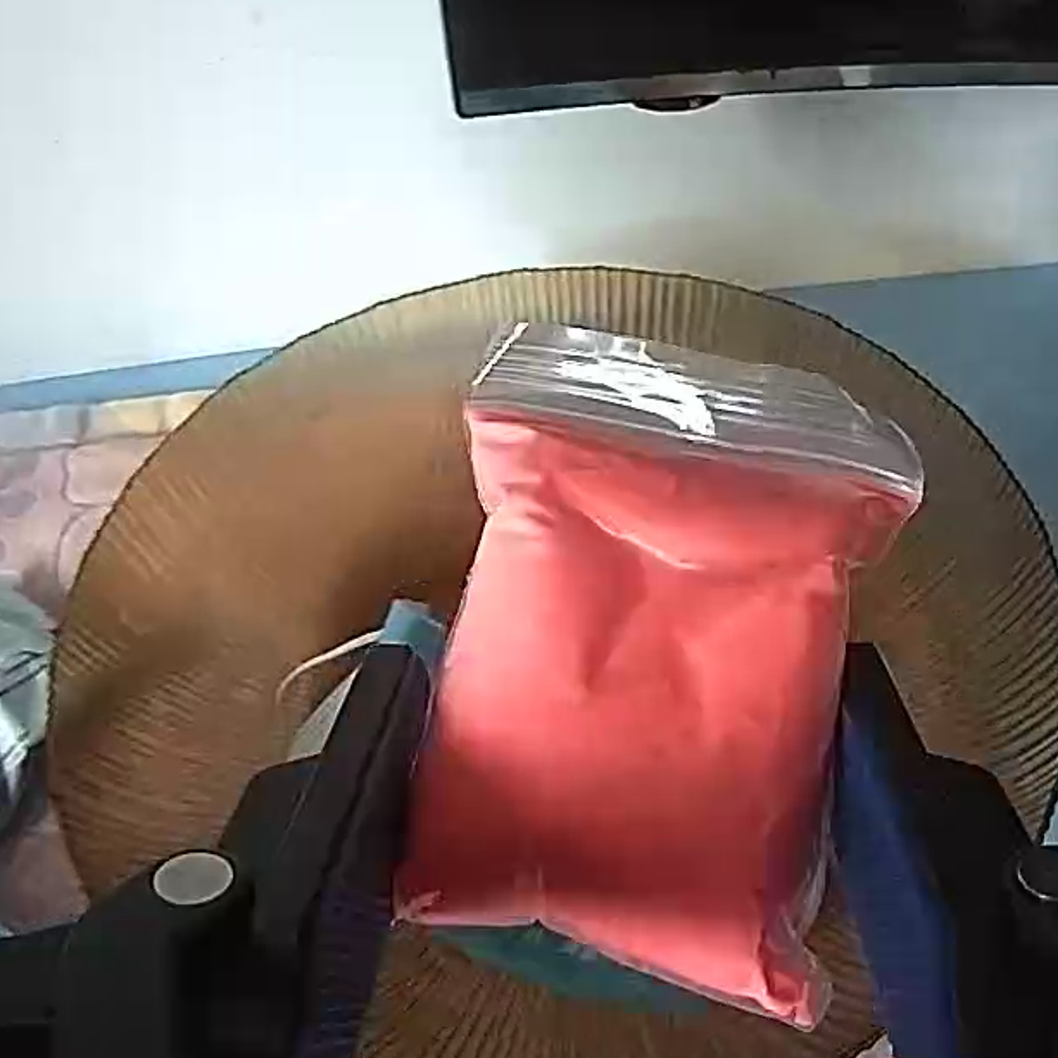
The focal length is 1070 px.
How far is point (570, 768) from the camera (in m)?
0.10
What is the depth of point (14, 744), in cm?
28.5
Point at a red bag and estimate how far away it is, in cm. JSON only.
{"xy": [620, 777], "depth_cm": 10.1}
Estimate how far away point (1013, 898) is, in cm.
7.2
